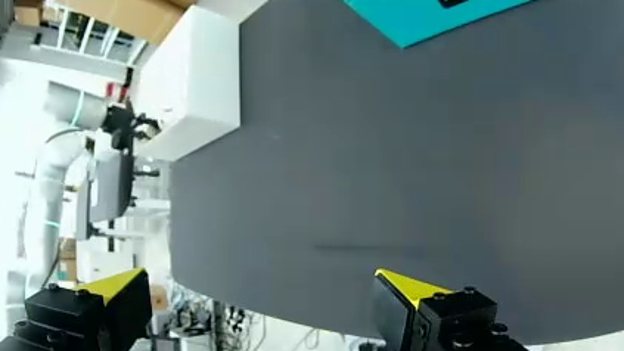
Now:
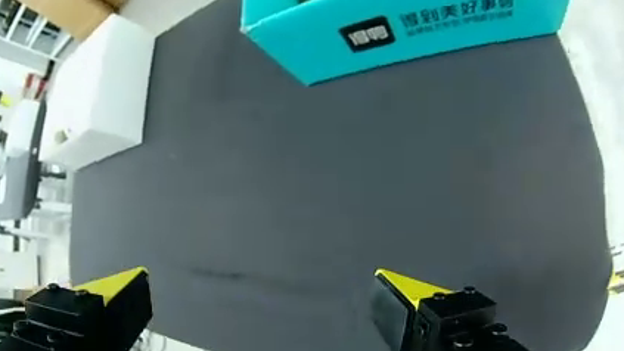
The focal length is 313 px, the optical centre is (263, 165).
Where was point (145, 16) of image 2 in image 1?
[221, 9]
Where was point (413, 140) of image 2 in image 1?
[514, 92]
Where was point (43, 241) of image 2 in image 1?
[139, 239]
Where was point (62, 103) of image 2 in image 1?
[152, 99]
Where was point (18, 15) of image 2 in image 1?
[88, 29]
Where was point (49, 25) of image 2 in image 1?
[121, 35]
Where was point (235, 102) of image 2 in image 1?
[333, 74]
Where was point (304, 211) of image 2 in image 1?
[416, 174]
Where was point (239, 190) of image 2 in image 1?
[348, 160]
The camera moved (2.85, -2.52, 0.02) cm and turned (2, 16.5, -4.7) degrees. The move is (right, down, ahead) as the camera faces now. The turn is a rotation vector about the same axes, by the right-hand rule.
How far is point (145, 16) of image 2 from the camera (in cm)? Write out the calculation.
Match in image 1: (221, 9)
Lens distortion: too large to triangulate
Depth by eye ≈ 253.5 cm
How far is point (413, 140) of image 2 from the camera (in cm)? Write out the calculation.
Match in image 1: (514, 92)
Lens distortion: too large to triangulate
Depth by eye ≈ 35.2 cm
